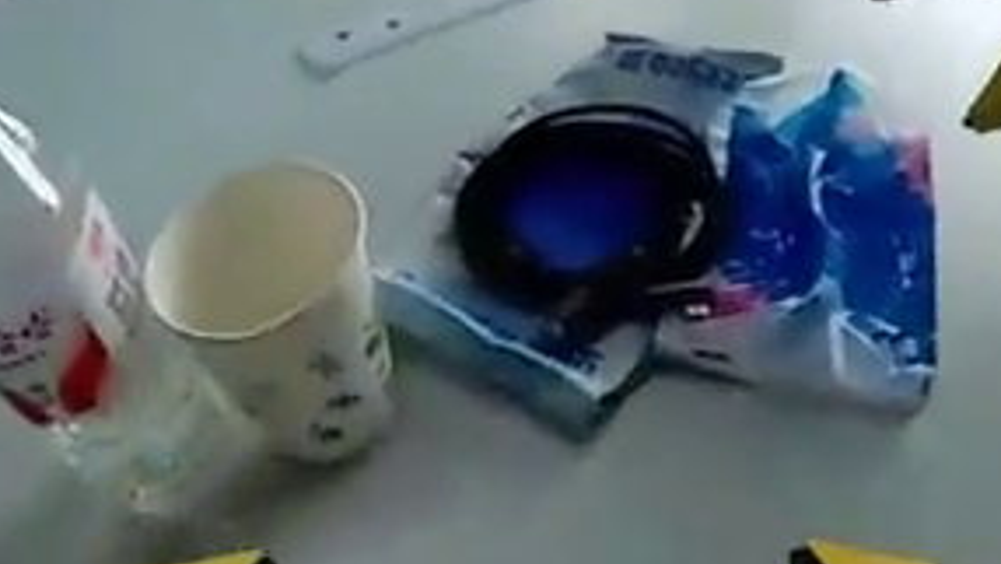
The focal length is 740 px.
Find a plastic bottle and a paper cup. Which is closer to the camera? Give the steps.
Plastic bottle: at (22, 260), depth ~ 15.4 cm
Paper cup: at (253, 278), depth ~ 23.2 cm
Compare the depths: 15.4 < 23.2
Closer: plastic bottle
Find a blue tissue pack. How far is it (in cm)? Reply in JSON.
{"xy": [813, 306], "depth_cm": 21.0}
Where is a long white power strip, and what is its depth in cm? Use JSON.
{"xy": [379, 33], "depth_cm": 46.6}
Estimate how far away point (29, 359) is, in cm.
16.3
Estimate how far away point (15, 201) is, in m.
0.154
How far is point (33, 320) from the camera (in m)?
0.159
